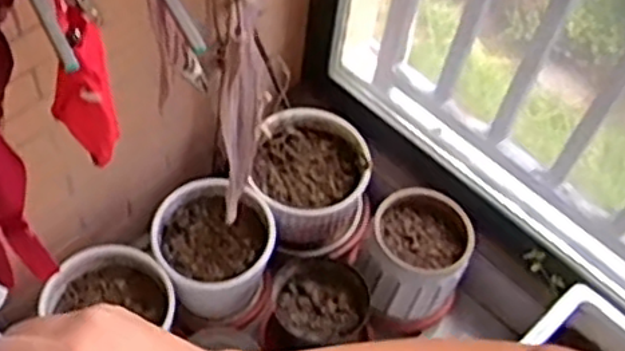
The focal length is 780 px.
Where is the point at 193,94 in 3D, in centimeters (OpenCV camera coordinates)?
(-23.8, -16.2, 155.0)

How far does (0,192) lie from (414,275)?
920mm

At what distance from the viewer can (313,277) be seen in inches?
56.46

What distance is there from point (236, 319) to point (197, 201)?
24.9 centimetres

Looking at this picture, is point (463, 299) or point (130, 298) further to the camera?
point (463, 299)

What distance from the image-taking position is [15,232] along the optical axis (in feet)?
2.357

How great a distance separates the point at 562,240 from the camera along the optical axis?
1530 millimetres

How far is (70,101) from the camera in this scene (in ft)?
2.105

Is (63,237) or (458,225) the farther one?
(458,225)

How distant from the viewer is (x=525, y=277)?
155.1 centimetres

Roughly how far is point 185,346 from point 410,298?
1.173 metres

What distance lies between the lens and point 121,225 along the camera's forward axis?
155.4 centimetres

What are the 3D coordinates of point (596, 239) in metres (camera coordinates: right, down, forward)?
(0.551, 0.124, 1.579)

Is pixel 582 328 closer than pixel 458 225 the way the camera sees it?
Yes

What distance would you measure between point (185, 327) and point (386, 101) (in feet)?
2.031

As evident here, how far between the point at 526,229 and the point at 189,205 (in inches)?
25.31

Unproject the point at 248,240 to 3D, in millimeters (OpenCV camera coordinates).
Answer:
(-118, 119, 1434)

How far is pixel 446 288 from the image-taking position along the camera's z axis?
1.455 m

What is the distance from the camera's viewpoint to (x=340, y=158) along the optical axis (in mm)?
1599

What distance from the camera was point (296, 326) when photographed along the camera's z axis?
4.526 ft

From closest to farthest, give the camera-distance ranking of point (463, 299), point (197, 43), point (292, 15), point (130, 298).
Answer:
point (197, 43)
point (130, 298)
point (292, 15)
point (463, 299)

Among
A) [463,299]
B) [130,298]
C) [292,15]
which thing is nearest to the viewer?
[130,298]

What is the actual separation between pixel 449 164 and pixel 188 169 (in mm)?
524
